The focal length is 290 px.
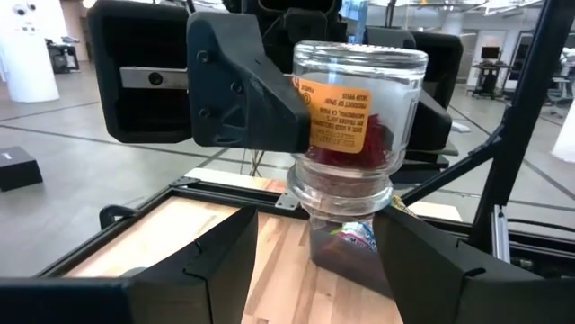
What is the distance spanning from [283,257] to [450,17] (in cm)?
587.2

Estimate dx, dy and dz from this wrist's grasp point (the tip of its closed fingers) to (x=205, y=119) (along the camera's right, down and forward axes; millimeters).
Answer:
(-48, -40, 22)

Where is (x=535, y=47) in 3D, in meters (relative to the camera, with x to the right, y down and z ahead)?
(0.383, -0.183, 0.451)

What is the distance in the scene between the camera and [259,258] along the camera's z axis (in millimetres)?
551

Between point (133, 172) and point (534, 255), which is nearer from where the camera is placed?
point (534, 255)

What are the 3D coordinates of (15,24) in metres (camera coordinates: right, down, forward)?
(-4.061, -2.066, 4.276)

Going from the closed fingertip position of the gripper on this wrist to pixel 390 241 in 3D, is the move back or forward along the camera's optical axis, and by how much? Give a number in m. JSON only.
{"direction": "back", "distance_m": 0.019}

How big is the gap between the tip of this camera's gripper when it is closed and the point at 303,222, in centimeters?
57.4

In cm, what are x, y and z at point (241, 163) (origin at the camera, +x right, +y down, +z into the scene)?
(-56.3, -1.4, 335.8)

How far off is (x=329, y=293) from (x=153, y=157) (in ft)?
11.213

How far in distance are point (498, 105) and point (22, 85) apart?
25.924 ft

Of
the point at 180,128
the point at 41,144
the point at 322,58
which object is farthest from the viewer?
the point at 41,144

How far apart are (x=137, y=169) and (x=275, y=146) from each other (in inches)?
135.66

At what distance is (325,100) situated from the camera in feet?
0.270

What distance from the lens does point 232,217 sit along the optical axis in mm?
93

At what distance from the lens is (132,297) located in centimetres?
3.6

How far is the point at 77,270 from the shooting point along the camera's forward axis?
1.645 feet

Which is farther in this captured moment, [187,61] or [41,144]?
[41,144]

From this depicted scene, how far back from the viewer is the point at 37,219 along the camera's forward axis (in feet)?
7.266

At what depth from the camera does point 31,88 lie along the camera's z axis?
15.152 ft

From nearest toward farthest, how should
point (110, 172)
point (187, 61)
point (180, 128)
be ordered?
1. point (187, 61)
2. point (180, 128)
3. point (110, 172)

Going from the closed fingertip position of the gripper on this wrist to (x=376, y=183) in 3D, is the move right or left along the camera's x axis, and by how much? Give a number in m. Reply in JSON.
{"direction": "right", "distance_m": 0.018}

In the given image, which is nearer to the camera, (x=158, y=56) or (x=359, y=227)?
(x=158, y=56)

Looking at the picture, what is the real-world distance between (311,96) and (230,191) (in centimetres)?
71.1

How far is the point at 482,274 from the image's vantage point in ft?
0.190

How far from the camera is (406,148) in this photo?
102 millimetres

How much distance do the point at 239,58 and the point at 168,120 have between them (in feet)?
0.194
